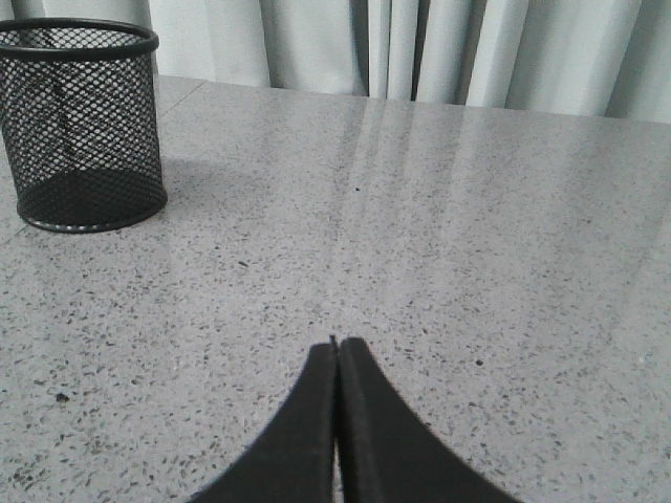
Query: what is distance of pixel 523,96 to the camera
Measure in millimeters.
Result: about 611mm
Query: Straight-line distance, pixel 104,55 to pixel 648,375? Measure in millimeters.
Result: about 278mm
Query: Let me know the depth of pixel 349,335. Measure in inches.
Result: about 8.8in
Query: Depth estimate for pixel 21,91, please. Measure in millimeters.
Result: about 240mm
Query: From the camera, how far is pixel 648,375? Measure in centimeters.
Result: about 21.7cm
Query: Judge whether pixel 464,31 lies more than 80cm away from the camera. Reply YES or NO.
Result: NO
